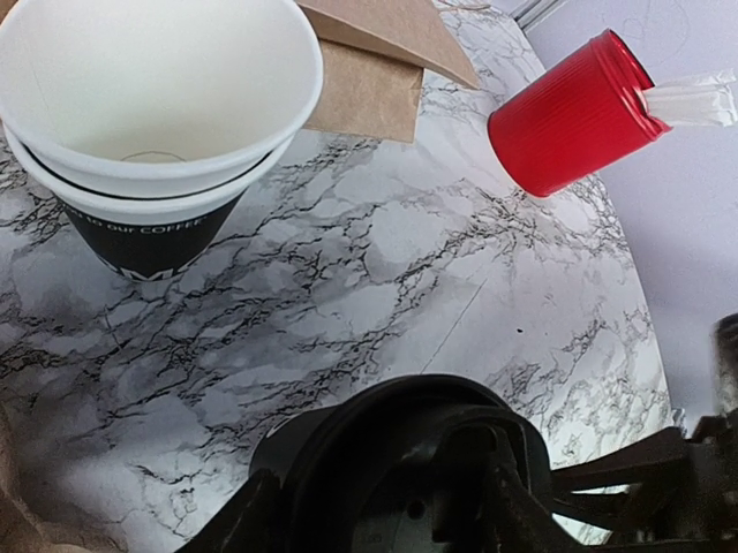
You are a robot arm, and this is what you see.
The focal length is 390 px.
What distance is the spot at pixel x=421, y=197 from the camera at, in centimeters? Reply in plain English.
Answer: Around 27.7 centimeters.
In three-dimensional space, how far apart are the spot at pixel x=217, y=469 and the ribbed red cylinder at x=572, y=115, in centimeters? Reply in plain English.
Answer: ~35.2 centimeters
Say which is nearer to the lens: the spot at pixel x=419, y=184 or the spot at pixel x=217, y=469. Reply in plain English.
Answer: The spot at pixel x=217, y=469.
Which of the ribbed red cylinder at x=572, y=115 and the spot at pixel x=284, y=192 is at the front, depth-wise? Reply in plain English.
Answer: The spot at pixel x=284, y=192 is closest.
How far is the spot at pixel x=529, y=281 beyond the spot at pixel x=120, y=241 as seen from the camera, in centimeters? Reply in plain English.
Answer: By about 21.3 centimeters.
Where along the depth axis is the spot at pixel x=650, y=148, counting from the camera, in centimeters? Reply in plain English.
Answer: Roughly 45.0 centimeters from the viewpoint.
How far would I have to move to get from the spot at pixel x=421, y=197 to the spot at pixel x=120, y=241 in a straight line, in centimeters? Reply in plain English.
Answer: Somewhere around 21.3 centimeters.
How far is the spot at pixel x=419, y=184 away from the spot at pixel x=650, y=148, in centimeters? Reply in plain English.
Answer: approx 42.9 centimeters
